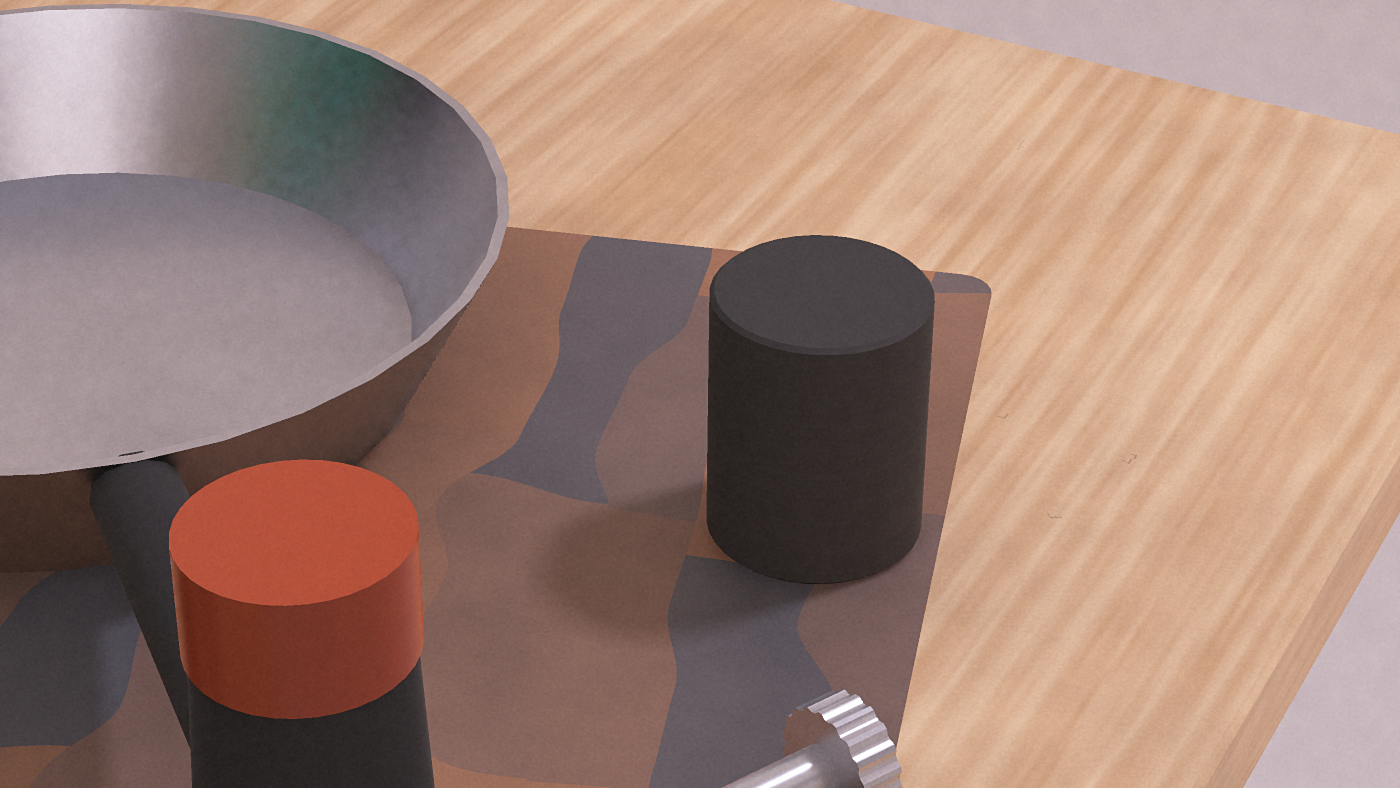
> Find the distance between pixel 269,308 and the camera. (in cm)
84.8 centimetres.
> Give me the range from the camera to the cylinder located at 818,407. (in cm)
72.4 centimetres.
> Is pixel 588,586 or is pixel 613,239 the farther one from the camera?
Pixel 613,239.
> how much further back is pixel 580,315 compared to pixel 122,775
(in cm)
16.2 centimetres.
> camera to pixel 15,298 distance pls
(in cm)
85.1 centimetres.
> Pixel 588,586 is how far from the cylinder located at 818,407? (in cm)
7.5 centimetres.
